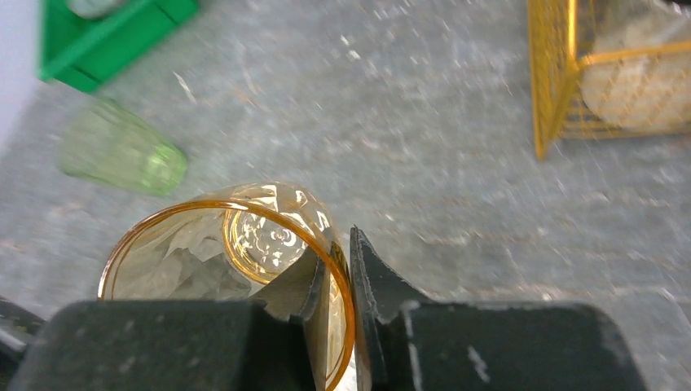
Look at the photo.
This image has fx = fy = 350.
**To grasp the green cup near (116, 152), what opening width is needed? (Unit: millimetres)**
72 mm

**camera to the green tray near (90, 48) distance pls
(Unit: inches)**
18.1 in

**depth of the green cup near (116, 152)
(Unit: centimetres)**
32.1 cm

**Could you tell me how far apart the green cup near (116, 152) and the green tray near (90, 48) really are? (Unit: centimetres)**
24.3 cm

